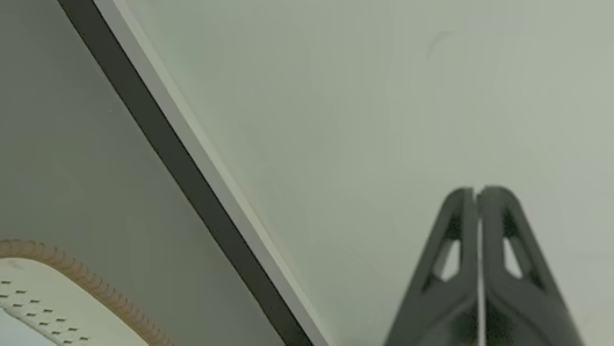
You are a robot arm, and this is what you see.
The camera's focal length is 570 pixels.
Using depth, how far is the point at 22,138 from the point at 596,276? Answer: about 0.644 m
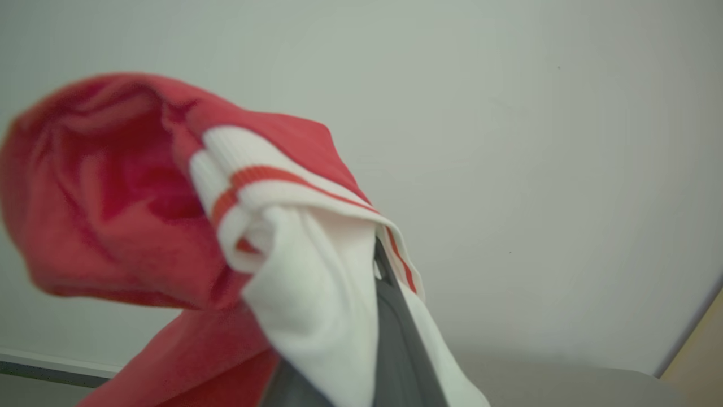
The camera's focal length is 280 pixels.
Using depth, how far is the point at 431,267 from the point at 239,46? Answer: about 0.557 m
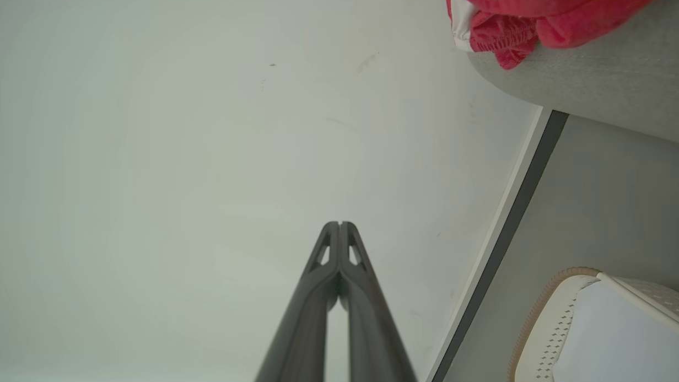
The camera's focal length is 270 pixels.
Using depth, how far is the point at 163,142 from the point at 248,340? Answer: about 0.606 m
